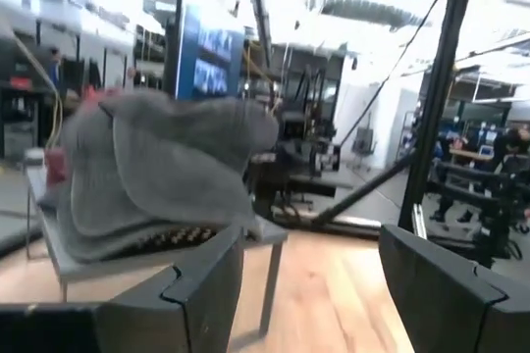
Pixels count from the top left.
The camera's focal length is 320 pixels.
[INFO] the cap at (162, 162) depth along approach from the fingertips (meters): 0.152
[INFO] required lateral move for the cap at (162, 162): left
